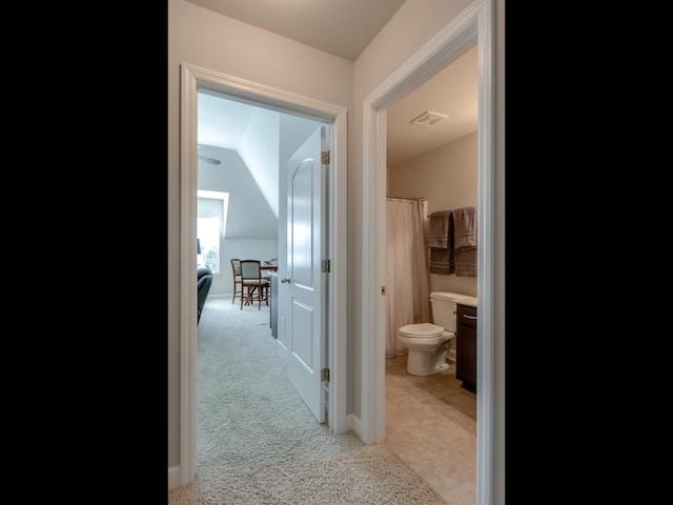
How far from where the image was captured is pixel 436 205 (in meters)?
3.42

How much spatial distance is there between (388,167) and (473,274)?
1.93m

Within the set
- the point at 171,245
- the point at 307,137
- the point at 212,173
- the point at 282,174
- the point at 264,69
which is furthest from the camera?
the point at 212,173

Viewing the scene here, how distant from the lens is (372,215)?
170 cm

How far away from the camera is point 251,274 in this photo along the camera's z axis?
6.24 meters

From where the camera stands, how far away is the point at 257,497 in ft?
4.40

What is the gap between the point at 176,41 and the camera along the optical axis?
1.44 meters

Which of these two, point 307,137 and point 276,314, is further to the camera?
point 276,314

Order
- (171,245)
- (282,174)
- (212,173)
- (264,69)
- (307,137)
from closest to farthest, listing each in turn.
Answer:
(171,245)
(264,69)
(307,137)
(282,174)
(212,173)

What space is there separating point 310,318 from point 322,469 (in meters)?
0.82

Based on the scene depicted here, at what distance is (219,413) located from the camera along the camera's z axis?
205 centimetres

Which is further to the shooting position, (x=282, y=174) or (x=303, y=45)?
(x=282, y=174)

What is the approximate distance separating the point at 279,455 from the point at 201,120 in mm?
4197

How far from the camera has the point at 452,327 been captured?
116 inches

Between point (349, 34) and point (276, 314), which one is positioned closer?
point (349, 34)

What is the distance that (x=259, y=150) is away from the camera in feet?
15.8

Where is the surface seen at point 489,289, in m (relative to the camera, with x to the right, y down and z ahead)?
(0.50, 0.12, 1.01)

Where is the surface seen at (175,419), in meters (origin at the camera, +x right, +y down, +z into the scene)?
(-0.72, 0.75, 1.40)

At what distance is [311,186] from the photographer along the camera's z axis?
6.80 ft

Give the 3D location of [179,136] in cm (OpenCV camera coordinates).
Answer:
(-71, -53, 142)

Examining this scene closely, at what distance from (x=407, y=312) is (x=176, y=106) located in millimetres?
2713

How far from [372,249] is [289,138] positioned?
1.81m

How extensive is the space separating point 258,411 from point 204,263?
5874 millimetres
